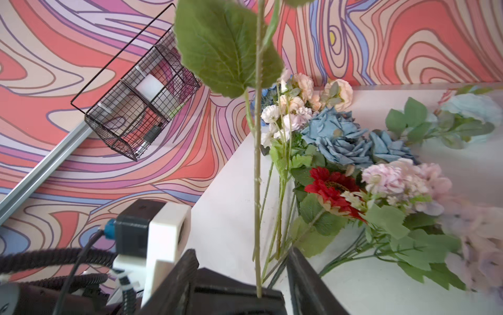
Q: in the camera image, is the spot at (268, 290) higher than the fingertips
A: Nope.
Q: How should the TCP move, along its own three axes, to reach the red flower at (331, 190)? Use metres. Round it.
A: Move 0.12m right, 0.06m down and 0.13m forward.
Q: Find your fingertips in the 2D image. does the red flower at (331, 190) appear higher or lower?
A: The red flower at (331, 190) is higher in the 2D image.
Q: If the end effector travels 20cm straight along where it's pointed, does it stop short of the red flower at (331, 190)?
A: nope
